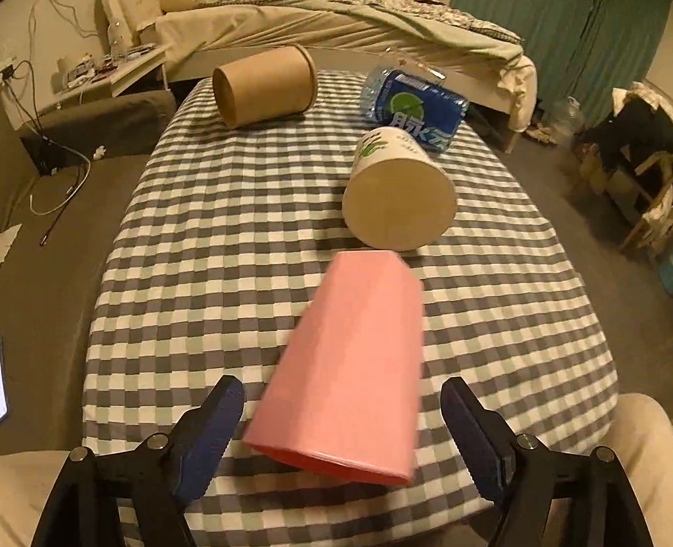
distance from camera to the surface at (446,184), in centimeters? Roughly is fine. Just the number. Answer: 17
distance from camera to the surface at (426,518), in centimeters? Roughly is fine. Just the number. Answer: 11
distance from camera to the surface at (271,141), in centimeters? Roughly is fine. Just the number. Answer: 27
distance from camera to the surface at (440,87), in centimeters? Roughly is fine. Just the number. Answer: 27
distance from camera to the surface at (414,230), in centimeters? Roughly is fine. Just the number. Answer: 19
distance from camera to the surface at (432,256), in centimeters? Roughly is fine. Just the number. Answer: 21
